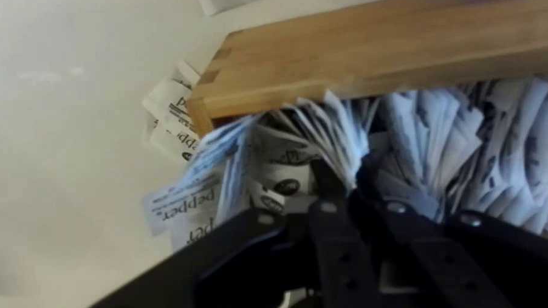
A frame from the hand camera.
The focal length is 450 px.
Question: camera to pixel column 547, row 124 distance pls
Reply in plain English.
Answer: Close to 13.5 cm.

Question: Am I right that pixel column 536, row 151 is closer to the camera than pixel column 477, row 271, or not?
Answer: no

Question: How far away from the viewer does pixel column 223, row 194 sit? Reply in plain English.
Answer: Close to 16.7 cm.

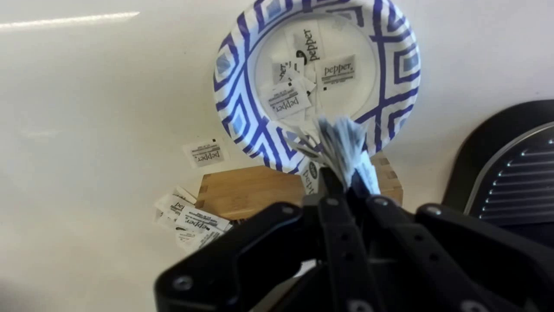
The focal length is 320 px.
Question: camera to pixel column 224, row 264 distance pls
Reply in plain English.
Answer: Close to 9.2 cm.

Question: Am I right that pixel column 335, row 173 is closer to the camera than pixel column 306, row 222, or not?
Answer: no

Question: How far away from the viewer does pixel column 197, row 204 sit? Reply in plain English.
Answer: Close to 27.9 cm.

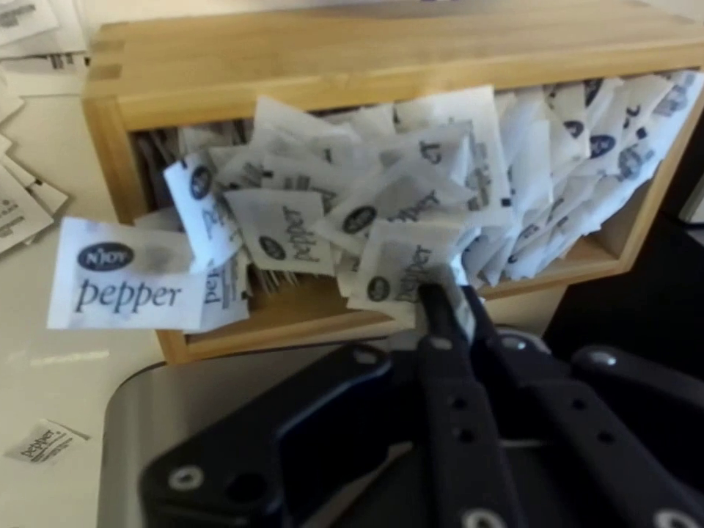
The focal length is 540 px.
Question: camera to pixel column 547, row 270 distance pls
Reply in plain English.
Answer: Close to 19.5 cm.

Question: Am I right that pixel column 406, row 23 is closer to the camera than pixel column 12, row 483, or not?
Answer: yes

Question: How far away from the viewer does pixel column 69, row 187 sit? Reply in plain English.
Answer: Close to 18.9 cm.

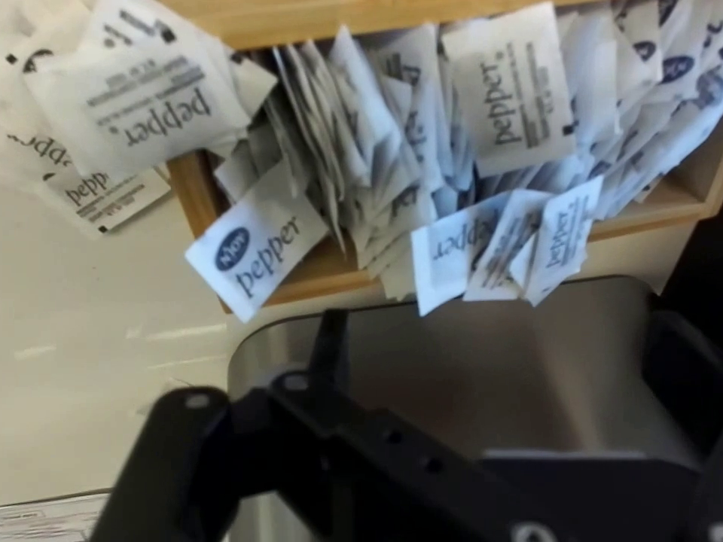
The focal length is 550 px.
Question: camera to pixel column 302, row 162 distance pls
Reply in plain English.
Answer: Close to 14.9 cm.

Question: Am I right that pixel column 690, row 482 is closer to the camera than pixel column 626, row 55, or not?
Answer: yes

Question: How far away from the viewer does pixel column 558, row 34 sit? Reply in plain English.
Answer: Close to 13.7 cm.

